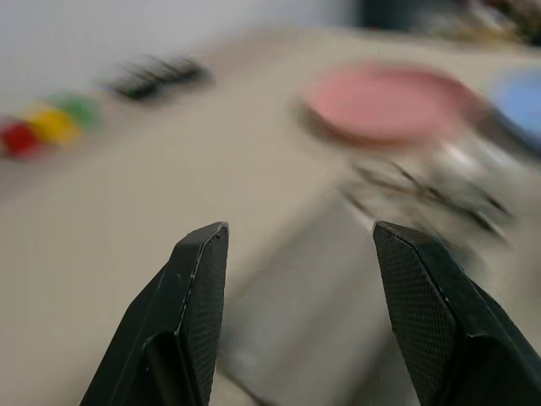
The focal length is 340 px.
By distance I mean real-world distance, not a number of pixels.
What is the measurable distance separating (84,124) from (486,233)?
0.52 meters

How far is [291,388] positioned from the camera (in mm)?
184

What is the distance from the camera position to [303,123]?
422 mm

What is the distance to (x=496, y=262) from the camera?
241mm

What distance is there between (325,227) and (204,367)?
22.1 centimetres

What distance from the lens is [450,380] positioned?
63mm

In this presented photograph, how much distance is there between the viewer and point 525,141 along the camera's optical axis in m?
0.33

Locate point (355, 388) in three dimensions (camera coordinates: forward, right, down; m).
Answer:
(0.180, 0.046, 0.099)

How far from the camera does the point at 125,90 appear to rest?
56.1 cm

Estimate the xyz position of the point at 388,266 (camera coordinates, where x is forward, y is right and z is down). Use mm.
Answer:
(94, 33, 17)

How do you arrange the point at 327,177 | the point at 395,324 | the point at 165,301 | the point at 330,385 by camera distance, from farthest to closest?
the point at 327,177
the point at 330,385
the point at 395,324
the point at 165,301

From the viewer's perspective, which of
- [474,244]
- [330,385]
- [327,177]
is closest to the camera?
[330,385]

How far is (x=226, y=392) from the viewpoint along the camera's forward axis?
190 mm

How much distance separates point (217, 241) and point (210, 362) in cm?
3.1

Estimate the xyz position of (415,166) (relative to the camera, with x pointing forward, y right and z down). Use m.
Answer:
(0.337, 0.146, -0.040)

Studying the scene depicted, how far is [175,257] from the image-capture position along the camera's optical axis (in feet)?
0.24

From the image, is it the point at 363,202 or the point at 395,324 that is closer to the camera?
the point at 395,324

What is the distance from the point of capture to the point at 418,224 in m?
0.28

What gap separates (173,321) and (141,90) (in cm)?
57.1

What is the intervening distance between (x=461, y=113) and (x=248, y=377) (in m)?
0.36

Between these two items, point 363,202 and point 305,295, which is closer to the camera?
point 305,295

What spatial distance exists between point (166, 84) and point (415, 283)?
1.900 ft

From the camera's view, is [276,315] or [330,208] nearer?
[276,315]
